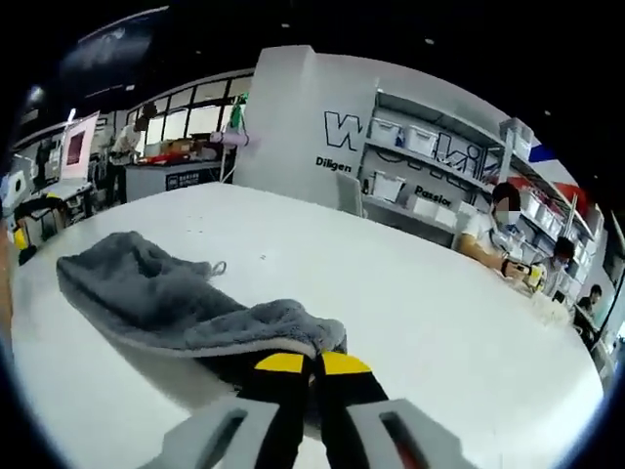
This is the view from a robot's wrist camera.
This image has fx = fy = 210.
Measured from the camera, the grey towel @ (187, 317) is 20.8 centimeters away.
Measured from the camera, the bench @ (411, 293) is 40.9 centimeters away.
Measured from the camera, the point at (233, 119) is 190.2 centimeters away.
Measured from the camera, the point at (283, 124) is 227.5 centimeters away.
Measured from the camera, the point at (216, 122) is 284.6 centimeters away.
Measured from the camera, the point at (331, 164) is 239.6 centimeters away.
